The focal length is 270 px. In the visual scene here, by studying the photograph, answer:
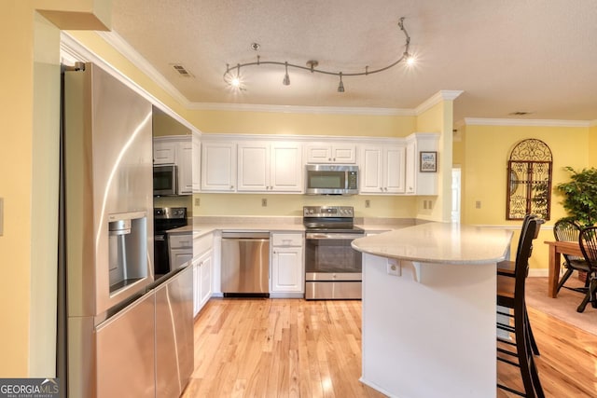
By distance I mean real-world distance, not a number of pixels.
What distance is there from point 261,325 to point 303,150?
2224 mm

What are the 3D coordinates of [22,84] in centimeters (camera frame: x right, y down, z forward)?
(-87, -36, 86)

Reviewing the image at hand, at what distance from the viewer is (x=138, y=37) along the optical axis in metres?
2.26

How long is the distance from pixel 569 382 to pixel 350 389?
1.54 m

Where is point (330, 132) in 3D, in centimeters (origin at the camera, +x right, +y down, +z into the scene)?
(48, -98, 404)

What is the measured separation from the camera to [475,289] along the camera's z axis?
1490mm

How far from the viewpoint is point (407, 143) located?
12.4 feet

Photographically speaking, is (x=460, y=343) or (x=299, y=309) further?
(x=299, y=309)

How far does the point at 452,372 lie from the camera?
1537mm

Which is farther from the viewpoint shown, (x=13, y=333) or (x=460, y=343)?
(x=460, y=343)

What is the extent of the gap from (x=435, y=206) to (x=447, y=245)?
211 cm

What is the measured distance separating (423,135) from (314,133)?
1469 mm

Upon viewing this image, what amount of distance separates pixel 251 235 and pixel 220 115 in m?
1.84

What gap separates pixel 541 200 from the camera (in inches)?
176

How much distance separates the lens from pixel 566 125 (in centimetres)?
450

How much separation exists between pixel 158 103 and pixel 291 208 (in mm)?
2697

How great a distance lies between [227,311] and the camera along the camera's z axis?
121 inches

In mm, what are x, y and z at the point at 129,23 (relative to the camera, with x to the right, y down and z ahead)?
(-1288, -1334, 2078)

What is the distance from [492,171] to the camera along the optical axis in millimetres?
4492

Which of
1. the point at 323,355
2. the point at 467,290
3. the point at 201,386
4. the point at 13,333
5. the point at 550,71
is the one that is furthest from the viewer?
the point at 550,71

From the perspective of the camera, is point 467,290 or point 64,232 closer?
point 64,232

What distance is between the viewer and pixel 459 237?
210 centimetres

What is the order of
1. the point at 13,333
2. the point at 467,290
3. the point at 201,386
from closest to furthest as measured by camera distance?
the point at 13,333 < the point at 467,290 < the point at 201,386
